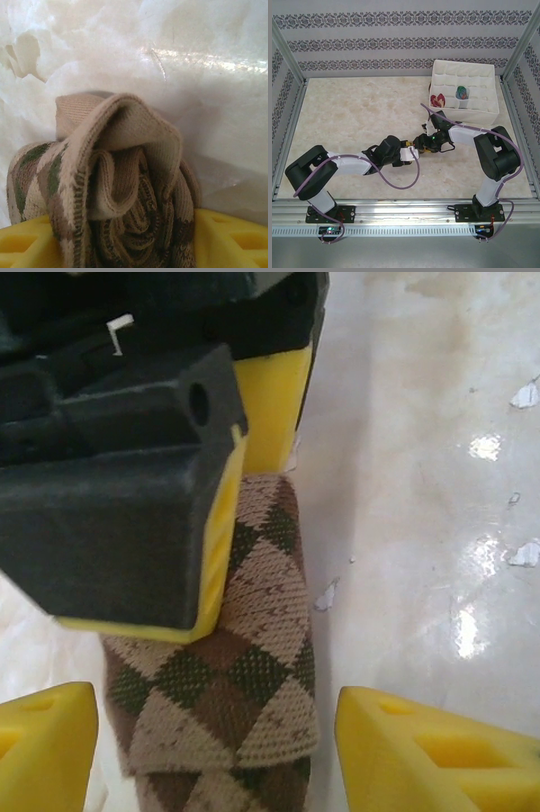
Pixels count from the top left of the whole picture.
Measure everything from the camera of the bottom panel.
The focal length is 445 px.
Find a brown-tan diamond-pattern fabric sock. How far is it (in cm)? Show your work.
Location: (254, 610)
Edge pixels: (106, 659), (311, 640)
Span in pixels = sqrt((311 - 106)^2 + (659 - 640)^2) = 206 px
Physical span ≈ 5.5 cm
Distance from the camera = focal length * physical span / span in pixels = 445 * 5.5 / 206 = 11.9 cm
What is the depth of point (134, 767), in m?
0.108
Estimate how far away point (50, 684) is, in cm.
18.7
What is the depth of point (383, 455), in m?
0.143
